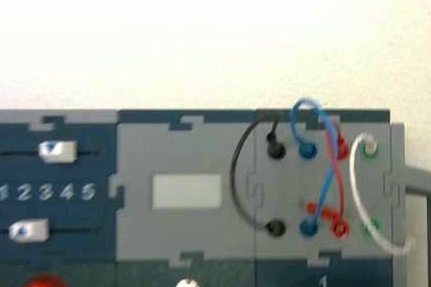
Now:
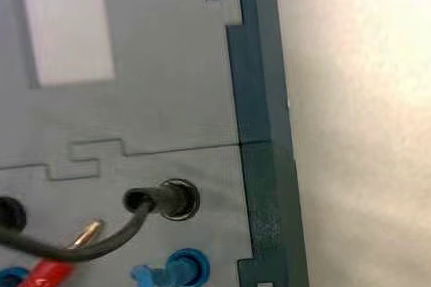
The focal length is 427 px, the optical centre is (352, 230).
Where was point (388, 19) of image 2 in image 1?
[209, 94]
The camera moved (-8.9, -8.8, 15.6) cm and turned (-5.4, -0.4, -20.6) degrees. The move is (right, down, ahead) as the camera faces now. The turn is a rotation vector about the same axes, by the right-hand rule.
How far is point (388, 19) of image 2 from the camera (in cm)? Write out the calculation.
Same point in image 1: (209, 94)
Lens distortion: small
Without the rotation = (209, 94) rotated by (5.4, 0.4, 20.6) degrees = (273, 6)
Parallax in x = 273 - 388 = -115 px
Pixels from centre = 273 - 352 = -79 px
Depth = (focal length * move right - pixels from centre * move ahead) / parallax = (427 * (-8.9) - (-79) * 15.6) / (-115) = (-3800.3 - (-1232.4)) / (-115) = -2567.9 / (-115) = 22.3 cm
